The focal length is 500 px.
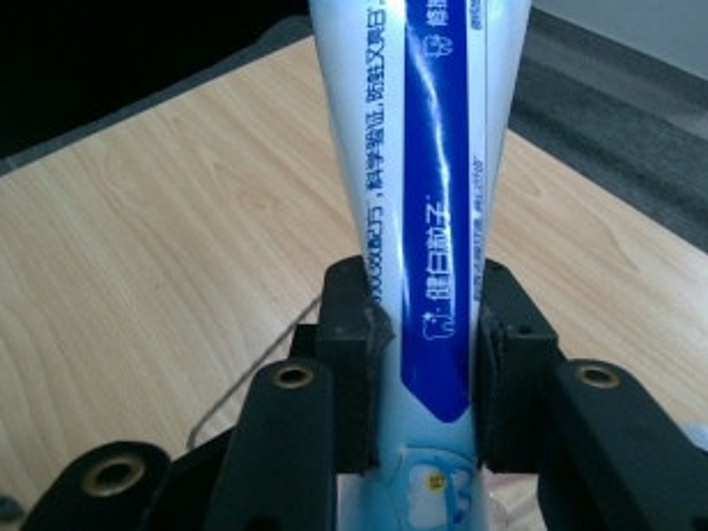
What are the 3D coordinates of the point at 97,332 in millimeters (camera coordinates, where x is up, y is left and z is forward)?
(-42, 159, 315)

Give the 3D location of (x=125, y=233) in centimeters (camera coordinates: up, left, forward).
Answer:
(2.3, 16.3, 36.2)

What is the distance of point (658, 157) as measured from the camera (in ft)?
4.100

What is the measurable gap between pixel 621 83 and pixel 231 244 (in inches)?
58.01

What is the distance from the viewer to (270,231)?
357 mm

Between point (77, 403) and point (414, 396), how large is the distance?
10.72 inches

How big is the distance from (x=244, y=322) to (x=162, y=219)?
11.4 centimetres

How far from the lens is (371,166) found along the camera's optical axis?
3.27 inches

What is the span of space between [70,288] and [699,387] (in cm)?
39.2

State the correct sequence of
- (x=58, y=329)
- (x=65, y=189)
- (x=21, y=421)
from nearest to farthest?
(x=21, y=421)
(x=58, y=329)
(x=65, y=189)

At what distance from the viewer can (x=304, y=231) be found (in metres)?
0.354

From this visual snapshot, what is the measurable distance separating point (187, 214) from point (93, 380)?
0.132m

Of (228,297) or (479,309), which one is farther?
(228,297)

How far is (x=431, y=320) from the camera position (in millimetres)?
82

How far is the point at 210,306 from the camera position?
12.65 inches

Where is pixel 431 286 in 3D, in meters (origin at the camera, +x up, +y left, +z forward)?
(-0.003, -0.013, 0.082)

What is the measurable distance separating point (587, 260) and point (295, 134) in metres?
0.247

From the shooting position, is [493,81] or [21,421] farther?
[21,421]

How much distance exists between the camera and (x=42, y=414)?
11.24 inches

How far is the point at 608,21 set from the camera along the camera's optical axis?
1416 mm

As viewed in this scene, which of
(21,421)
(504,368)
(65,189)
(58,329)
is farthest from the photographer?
(65,189)

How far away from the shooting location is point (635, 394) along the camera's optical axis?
0.064m

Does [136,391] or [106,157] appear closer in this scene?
[136,391]
